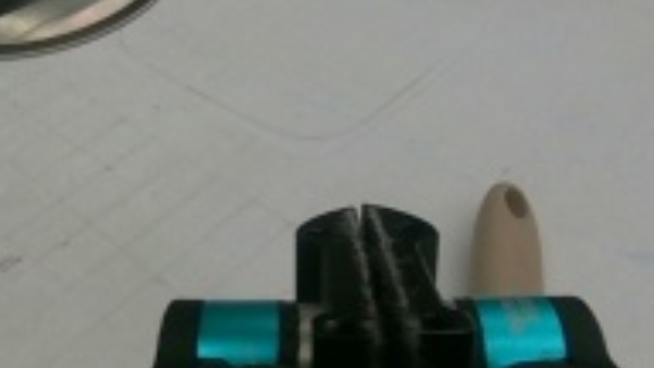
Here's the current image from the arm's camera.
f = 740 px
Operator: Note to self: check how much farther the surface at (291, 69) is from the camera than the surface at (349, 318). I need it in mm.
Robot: Roughly 261 millimetres
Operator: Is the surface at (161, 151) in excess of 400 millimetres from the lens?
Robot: Nope
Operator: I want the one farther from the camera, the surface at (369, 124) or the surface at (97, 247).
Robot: The surface at (369, 124)
